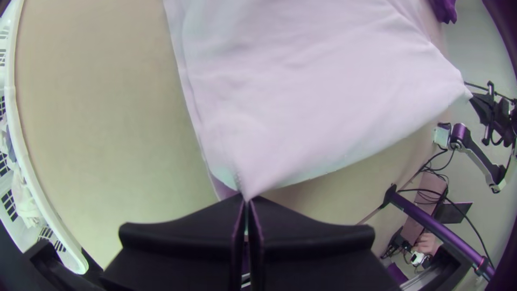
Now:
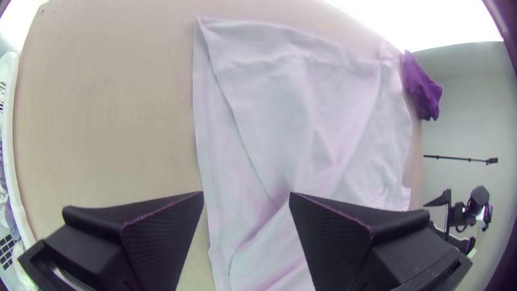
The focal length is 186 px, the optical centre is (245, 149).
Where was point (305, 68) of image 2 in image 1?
out of view
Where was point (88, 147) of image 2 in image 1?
out of view
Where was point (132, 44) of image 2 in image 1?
out of view
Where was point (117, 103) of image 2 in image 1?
out of view
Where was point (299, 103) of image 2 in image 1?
out of view
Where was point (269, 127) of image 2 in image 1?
out of view
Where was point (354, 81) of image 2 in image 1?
out of view
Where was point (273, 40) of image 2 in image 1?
out of view
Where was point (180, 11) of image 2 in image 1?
out of view
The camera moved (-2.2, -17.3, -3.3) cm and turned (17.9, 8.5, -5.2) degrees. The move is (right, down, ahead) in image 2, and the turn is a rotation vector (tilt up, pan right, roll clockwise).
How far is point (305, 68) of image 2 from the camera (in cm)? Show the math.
Same point in image 1: out of view, so can't triangulate
Depth ≈ 24.6 cm
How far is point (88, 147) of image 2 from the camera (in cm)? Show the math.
Same point in image 1: out of view, so can't triangulate
Depth ≈ 14.6 cm
